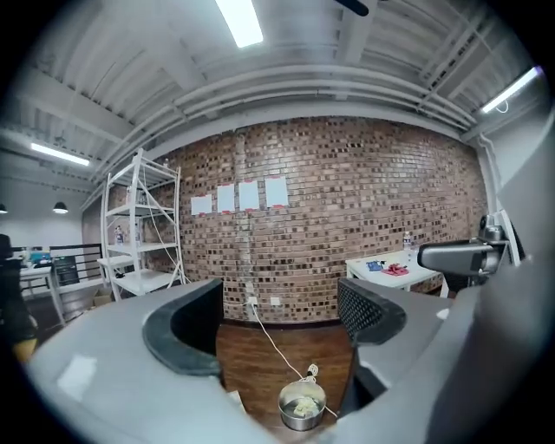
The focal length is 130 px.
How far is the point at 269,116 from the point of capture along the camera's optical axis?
1343 mm

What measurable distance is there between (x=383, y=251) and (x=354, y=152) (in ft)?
3.629

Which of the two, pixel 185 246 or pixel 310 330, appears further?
pixel 185 246

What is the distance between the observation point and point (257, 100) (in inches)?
53.07

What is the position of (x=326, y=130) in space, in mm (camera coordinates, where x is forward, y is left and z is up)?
(1267, -517, 978)

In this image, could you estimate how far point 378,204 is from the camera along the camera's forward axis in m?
1.174

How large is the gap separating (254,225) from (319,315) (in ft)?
3.877

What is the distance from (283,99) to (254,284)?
2.227 meters

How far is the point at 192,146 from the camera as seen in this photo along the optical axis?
1.454 metres

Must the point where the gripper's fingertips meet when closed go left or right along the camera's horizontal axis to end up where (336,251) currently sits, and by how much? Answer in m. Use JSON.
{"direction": "right", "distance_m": 0.544}

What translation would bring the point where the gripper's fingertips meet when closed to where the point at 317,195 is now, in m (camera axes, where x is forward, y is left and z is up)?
(1.137, -0.360, 0.271)

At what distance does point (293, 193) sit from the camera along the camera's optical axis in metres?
1.273

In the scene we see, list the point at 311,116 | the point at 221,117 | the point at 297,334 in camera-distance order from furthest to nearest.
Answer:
the point at 221,117 → the point at 311,116 → the point at 297,334

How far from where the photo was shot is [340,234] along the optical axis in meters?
1.205

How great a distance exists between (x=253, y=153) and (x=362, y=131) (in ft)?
4.261

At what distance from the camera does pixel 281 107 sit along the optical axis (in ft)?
4.368

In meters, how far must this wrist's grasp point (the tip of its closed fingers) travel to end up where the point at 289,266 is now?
1.214

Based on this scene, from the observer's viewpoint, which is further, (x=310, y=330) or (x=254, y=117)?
(x=254, y=117)

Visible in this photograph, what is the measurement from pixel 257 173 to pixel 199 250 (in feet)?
3.572

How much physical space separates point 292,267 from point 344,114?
6.125 feet

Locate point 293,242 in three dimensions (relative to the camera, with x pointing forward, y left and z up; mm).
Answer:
(1251, -129, -238)

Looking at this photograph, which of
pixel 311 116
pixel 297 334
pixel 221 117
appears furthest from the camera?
pixel 221 117

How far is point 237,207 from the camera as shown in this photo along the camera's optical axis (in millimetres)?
1329

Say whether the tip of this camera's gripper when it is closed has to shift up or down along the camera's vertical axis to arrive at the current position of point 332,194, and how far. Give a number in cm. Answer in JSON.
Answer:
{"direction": "up", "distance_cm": 28.1}

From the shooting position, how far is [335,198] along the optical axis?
1227mm

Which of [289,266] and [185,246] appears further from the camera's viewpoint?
[185,246]

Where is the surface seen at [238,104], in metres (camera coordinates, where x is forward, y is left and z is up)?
(1.381, 0.548, 1.508)
